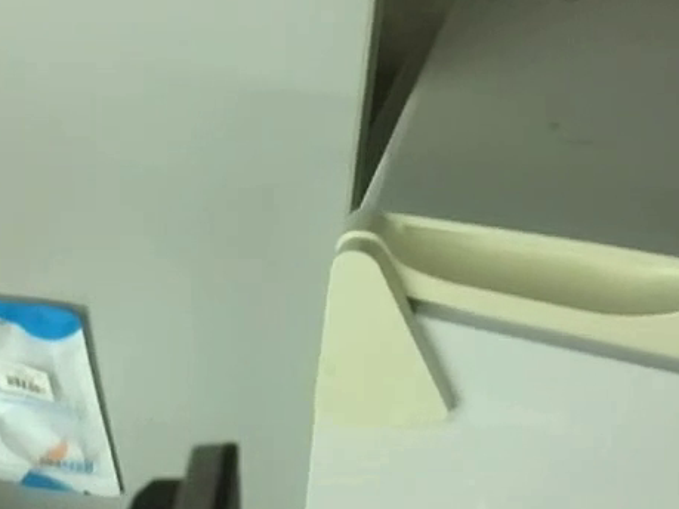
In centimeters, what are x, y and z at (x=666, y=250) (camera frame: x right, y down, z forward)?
(15.8, -0.1, 52.9)

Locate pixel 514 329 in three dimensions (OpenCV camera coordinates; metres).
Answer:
(0.088, 0.038, 0.545)

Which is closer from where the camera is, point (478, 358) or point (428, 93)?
point (478, 358)

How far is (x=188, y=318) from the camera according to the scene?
0.795 meters

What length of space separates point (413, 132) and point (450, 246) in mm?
99

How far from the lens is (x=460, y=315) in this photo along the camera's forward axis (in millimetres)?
550

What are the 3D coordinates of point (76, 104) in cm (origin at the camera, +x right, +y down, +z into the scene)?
(-17.3, -9.7, 72.7)

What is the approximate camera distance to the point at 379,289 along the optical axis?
53.4cm

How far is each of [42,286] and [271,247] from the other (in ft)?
0.630

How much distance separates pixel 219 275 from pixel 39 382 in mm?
198

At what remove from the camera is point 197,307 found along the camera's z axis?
0.787 m

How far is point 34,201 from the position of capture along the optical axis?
2.549ft

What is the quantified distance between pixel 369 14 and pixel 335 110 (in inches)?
2.53

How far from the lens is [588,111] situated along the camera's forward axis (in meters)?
0.655

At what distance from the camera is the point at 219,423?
2.762 ft

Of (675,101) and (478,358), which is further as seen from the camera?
(675,101)

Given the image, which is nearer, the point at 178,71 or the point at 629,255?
the point at 629,255

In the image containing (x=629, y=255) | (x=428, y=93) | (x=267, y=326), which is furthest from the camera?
(x=267, y=326)

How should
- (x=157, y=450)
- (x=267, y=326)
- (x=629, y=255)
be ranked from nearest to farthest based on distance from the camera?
(x=629, y=255), (x=267, y=326), (x=157, y=450)

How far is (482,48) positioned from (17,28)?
0.299 m

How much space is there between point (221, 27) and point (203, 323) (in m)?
0.224

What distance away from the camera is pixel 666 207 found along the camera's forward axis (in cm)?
56.6

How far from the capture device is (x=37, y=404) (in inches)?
34.23
